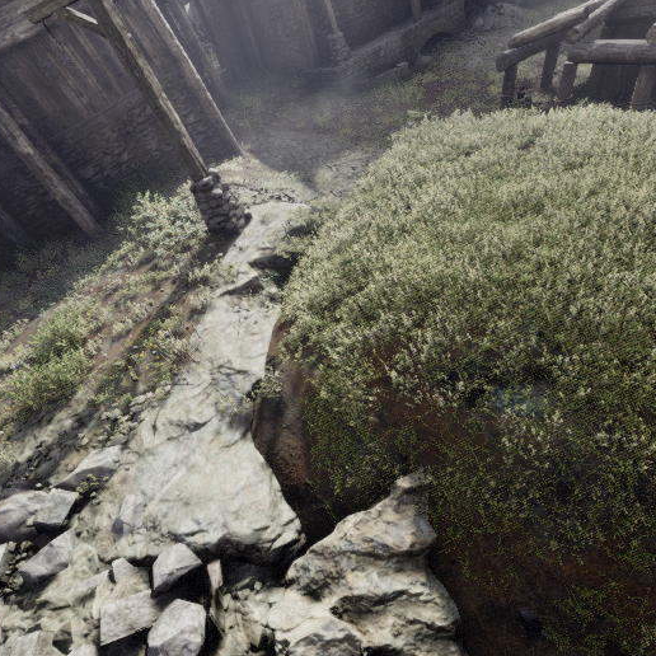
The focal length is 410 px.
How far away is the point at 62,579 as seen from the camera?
451 cm

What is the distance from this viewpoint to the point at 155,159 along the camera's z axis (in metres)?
13.1

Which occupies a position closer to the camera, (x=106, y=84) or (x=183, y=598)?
(x=183, y=598)

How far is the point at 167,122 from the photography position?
7466 mm

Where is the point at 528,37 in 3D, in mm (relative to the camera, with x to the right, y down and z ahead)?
(6574, -9559, 12670)

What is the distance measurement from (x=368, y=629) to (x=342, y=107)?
19024 mm

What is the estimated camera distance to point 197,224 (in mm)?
9499

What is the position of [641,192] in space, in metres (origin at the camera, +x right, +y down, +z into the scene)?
(3.65, -1.59, 4.61)

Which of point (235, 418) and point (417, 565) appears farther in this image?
point (235, 418)

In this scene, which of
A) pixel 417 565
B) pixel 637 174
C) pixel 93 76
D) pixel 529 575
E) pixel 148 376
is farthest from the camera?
pixel 93 76

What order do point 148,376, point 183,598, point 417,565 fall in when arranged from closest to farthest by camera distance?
point 417,565 < point 183,598 < point 148,376

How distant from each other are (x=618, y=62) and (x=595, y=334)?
11705 mm

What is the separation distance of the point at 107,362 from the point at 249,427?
9.51 feet

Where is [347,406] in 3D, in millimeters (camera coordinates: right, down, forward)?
(232, 901, 4853)

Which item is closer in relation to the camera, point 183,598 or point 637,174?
point 183,598

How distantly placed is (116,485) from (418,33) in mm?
22621

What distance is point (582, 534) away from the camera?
3504 millimetres

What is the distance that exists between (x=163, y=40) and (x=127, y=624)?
45.9 feet

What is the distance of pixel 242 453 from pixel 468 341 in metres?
3.14

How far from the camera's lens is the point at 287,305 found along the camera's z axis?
250 inches

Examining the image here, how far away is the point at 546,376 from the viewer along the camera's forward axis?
3.96 m

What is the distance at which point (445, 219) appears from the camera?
18.2 ft

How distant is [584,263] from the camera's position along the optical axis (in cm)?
432
